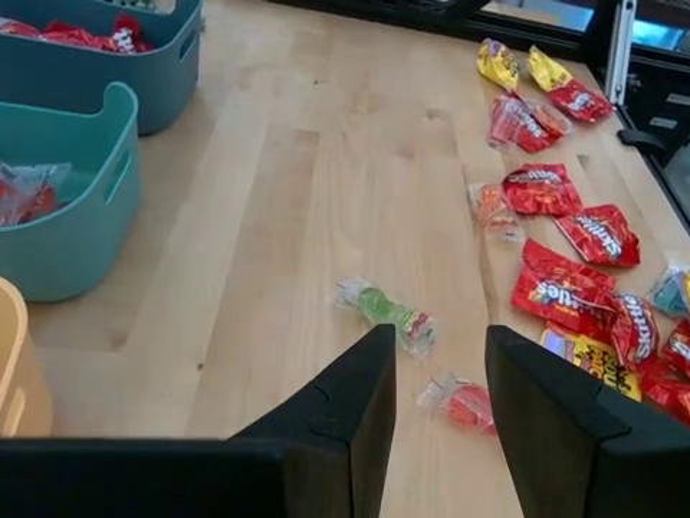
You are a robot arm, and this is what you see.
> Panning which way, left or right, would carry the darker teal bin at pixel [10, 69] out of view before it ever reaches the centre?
right
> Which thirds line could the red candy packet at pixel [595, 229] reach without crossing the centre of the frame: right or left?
right
